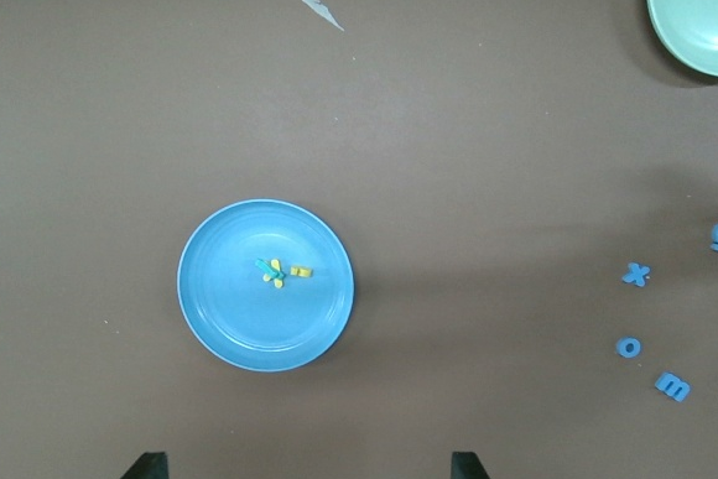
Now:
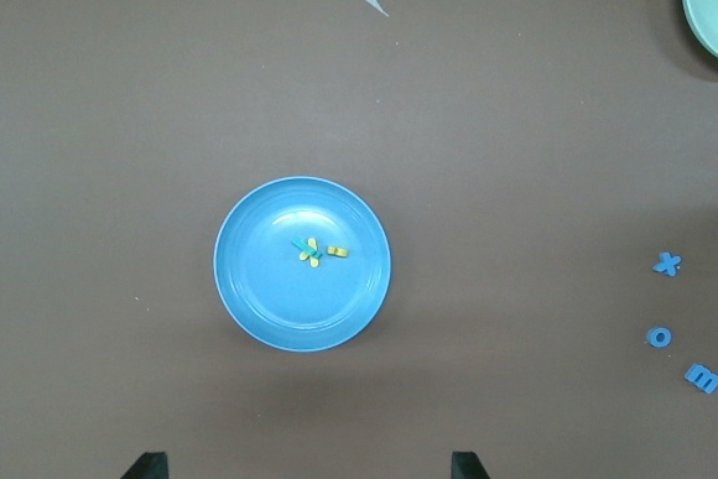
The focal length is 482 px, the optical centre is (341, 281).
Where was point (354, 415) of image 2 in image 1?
[325, 429]
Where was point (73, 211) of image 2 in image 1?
[38, 237]
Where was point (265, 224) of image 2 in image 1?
[228, 246]
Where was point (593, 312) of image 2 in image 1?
[561, 324]
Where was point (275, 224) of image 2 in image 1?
[238, 246]
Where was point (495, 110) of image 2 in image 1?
[457, 124]
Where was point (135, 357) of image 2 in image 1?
[108, 378]
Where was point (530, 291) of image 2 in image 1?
[497, 305]
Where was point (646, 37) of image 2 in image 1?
[612, 43]
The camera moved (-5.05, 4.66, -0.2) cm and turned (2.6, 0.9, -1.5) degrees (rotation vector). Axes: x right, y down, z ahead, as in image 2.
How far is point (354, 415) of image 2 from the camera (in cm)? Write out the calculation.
Match in image 1: (325, 429)
Lens distortion: small
Corrected for the turn = (325, 429) rotated by (-2.6, -0.9, 1.5) degrees = (313, 453)
Disparity in x = 313 - 354 = -41 px
Pixels from centre = 313 - 341 = -28 px
Depth = (focal length * move right - pixels from centre * move ahead) / disparity = (482 * (-5.05) - (-28) * (-0.2)) / (-41) = (-2434.1 - 5.6) / (-41) = -2439.7 / (-41) = 59.5 cm
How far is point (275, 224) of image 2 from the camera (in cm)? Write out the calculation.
Match in image 1: (238, 246)
Lens distortion: small
Corrected for the turn = (238, 246) rotated by (-2.6, -0.9, 1.5) degrees = (231, 265)
Disparity in x = 231 - 275 = -44 px
Pixels from centre = 231 - 341 = -110 px
Depth = (focal length * move right - pixels from centre * move ahead) / disparity = (482 * (-5.05) - (-110) * (-0.2)) / (-44) = (-2434.1 - 22) / (-44) = -2456.1 / (-44) = 55.8 cm
